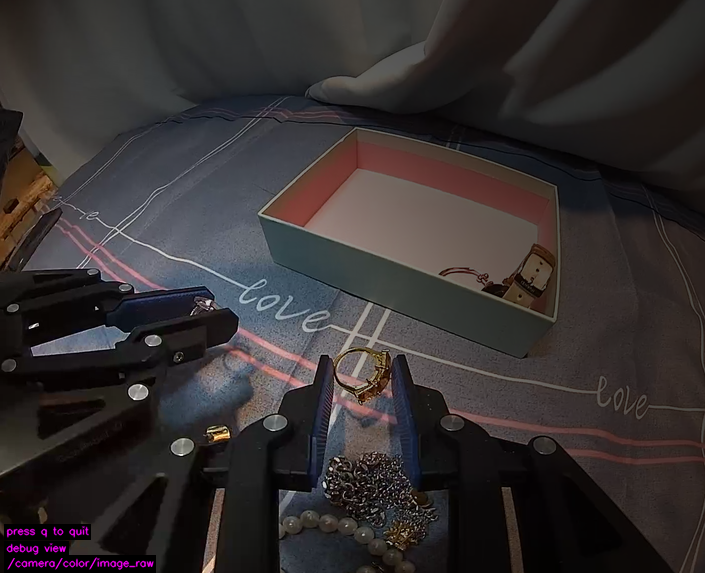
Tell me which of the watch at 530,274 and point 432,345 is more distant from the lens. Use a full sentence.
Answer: For the watch at 530,274 versus point 432,345, the deeper object is point 432,345.
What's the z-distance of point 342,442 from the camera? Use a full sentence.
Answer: The depth of point 342,442 is 0.152 m.
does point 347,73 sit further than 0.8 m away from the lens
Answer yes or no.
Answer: No
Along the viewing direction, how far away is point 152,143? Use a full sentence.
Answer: Relative to the camera, point 152,143 sits at a depth of 0.444 m.
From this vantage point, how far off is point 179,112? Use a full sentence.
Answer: The range from the camera to point 179,112 is 0.542 m.
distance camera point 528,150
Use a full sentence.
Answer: The distance from the camera to point 528,150 is 0.322 m.
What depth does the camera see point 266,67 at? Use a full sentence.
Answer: Point 266,67 has a depth from the camera of 0.419 m.
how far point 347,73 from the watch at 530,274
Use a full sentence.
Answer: The straight-line distance between point 347,73 and the watch at 530,274 is 0.422 m.
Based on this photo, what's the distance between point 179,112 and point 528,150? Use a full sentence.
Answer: Measured point to point, point 179,112 and point 528,150 are 0.690 m apart.
